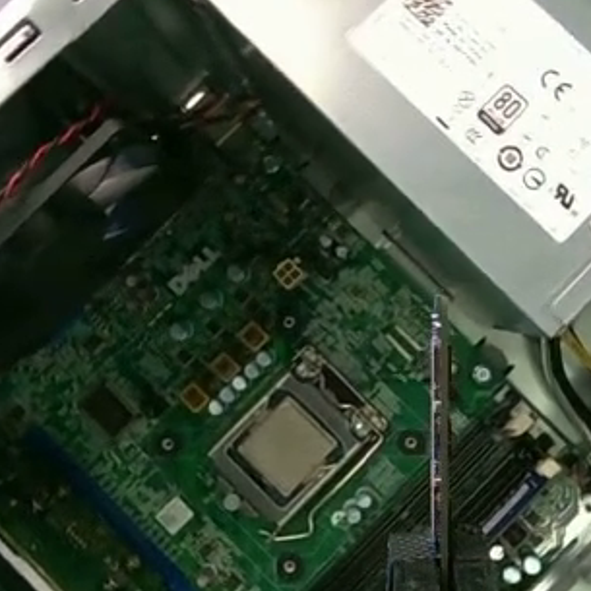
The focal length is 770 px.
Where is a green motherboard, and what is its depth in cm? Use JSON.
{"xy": [214, 431], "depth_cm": 33.4}
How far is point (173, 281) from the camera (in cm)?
33.8
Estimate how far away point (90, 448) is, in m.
0.33
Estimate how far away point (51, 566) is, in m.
0.27
